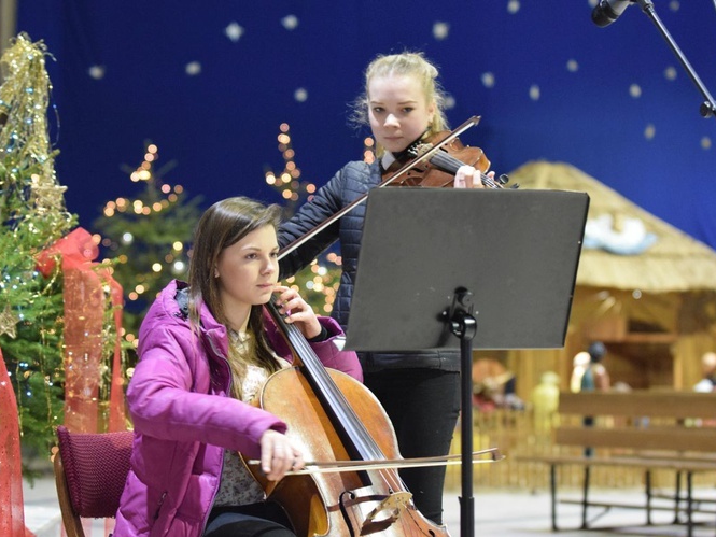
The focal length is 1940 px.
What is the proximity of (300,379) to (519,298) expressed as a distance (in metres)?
0.51

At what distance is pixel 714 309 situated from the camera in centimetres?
2210

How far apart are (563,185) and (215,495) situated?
17.0 meters

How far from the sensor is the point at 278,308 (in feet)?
13.7

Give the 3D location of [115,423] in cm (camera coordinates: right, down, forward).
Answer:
(-84, 54, 671)

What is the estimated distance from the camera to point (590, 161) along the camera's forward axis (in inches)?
800

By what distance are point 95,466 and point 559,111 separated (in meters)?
15.7

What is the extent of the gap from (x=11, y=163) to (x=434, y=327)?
3777 mm

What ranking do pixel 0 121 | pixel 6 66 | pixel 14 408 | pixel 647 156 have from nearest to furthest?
pixel 14 408
pixel 6 66
pixel 0 121
pixel 647 156

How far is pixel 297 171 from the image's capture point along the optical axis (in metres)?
15.5

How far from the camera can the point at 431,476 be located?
444cm

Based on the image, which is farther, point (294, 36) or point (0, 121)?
point (294, 36)

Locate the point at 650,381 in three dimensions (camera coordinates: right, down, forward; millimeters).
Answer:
(3547, 1369, 23462)

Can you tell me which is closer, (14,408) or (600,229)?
(14,408)

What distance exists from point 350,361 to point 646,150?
53.2 ft

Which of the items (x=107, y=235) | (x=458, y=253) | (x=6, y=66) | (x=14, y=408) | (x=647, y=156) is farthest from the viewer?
(x=647, y=156)

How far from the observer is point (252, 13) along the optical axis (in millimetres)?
14847

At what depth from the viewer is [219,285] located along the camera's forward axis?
13.1 feet

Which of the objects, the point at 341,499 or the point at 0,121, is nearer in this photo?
the point at 341,499

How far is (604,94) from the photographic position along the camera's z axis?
63.1 ft

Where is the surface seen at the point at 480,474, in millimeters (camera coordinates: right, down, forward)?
(988, 1656, 15596)

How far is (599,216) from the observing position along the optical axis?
845 inches

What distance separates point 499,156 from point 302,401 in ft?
51.7
